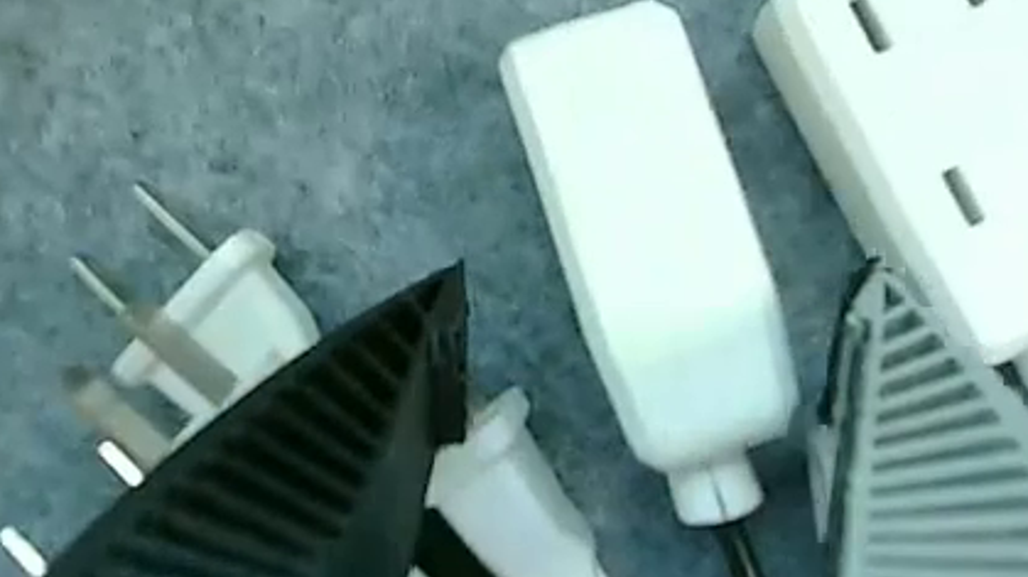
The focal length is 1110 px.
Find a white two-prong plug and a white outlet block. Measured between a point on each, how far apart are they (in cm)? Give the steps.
White two-prong plug: pixel (197, 325), depth ≈ 14.0 cm
White outlet block: pixel (648, 236), depth ≈ 12.6 cm
Difference in the image plane ≈ 5.7 cm
Depth difference = 14.0 − 12.6 = 1.4 cm
Distance = √(difference in the image plane² + depth difference²) = √(5.7² + 1.4²) = 5.9 cm
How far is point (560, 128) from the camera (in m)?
0.129
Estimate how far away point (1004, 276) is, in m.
0.120
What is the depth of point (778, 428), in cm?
12.6
